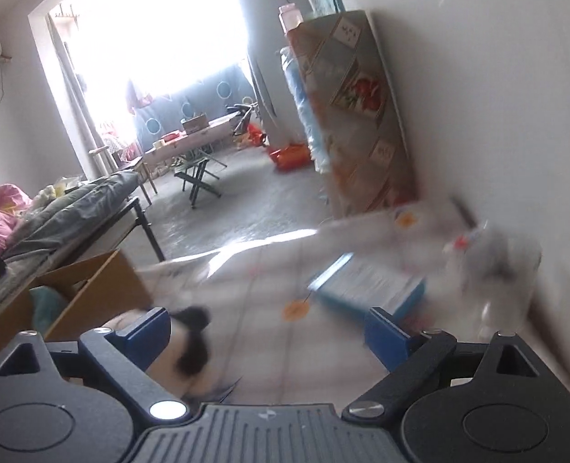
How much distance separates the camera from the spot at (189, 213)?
Depth: 2.27 meters.

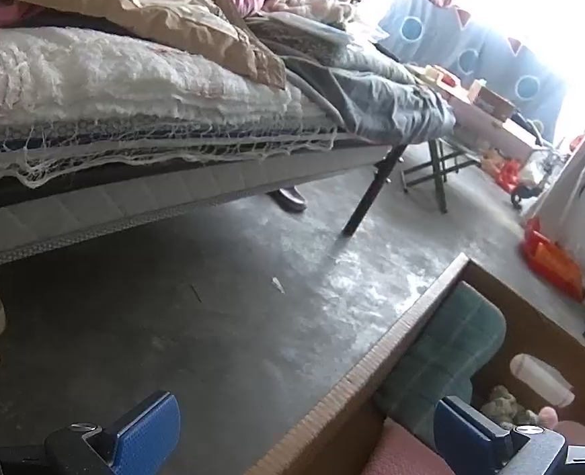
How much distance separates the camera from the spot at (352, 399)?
Depth: 0.23 meters.

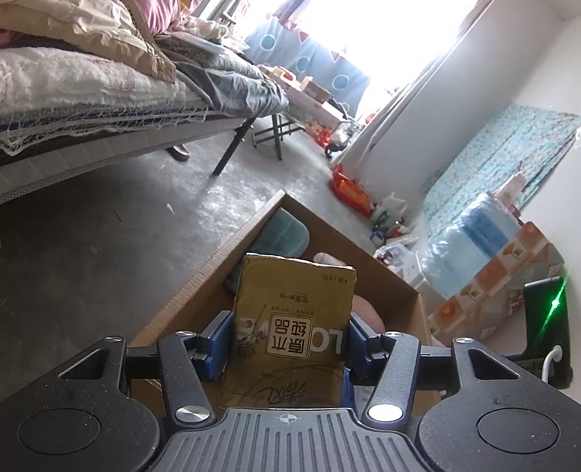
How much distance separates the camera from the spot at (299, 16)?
Depth: 2.96 meters.

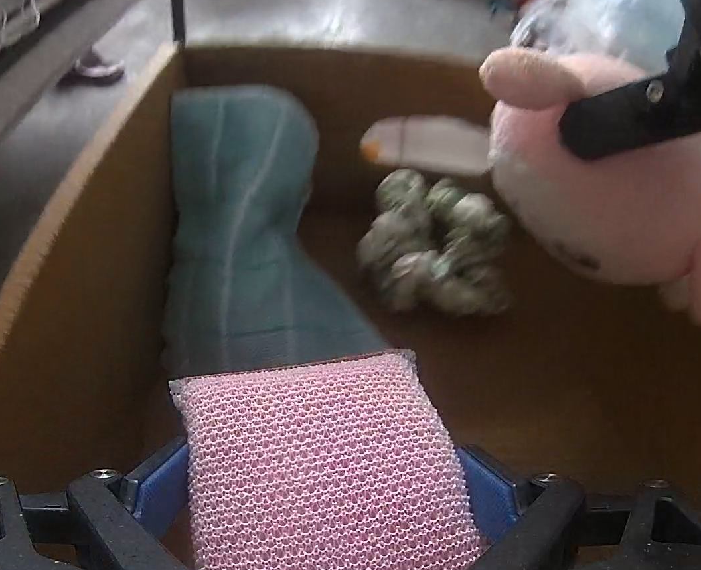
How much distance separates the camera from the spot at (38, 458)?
Depth: 0.12 meters.

